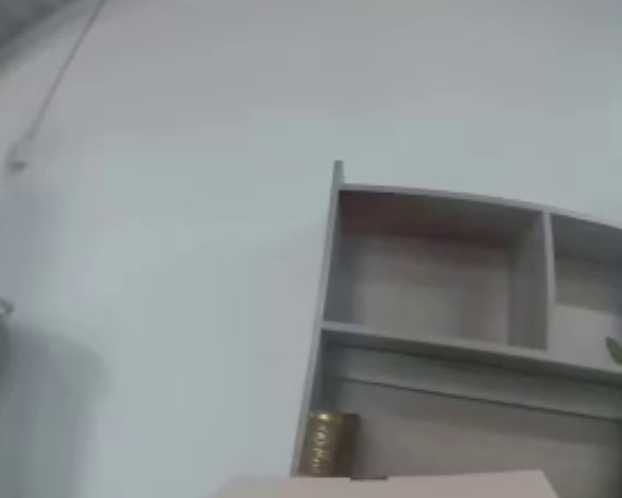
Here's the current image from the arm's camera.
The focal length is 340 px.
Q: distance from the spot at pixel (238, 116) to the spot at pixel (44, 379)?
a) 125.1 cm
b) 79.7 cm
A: b)
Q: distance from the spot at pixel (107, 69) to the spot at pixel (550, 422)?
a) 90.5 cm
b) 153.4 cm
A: b)
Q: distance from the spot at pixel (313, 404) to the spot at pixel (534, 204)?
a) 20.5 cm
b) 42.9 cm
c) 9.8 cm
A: b)
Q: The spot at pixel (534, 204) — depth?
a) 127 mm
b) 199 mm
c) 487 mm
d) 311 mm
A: c)
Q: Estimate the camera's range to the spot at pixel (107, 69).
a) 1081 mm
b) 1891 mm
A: a)
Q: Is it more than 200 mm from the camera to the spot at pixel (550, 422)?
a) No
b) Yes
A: b)
